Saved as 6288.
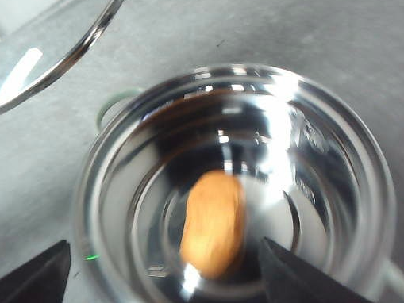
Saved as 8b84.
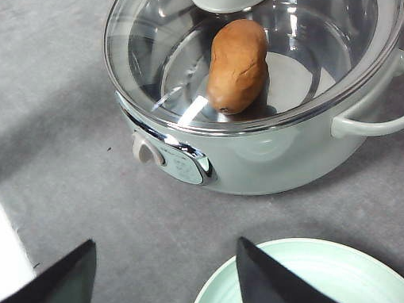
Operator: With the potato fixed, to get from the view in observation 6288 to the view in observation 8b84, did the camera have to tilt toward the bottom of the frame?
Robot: yes
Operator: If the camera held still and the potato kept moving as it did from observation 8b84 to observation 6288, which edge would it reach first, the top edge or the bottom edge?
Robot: the bottom edge
